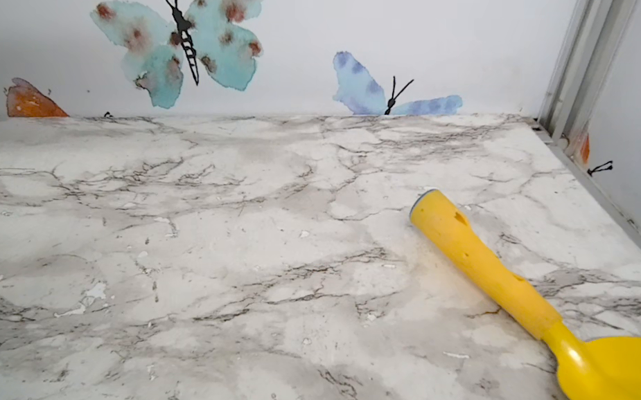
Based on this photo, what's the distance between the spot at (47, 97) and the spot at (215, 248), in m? roughly 0.270 metres
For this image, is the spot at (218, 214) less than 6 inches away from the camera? Nope
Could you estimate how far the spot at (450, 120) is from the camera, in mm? I'd estimate 452 millimetres.
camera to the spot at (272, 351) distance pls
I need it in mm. Around 229 millimetres.
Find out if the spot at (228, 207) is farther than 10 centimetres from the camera Yep
